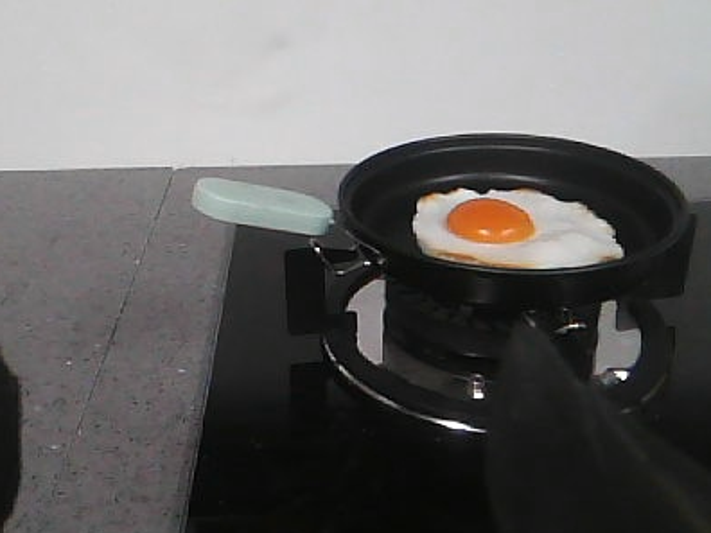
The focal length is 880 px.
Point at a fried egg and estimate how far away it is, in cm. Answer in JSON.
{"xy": [514, 227], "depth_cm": 43.2}
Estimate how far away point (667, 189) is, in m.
0.45
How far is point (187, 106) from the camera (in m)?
0.72
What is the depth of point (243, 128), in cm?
72.8
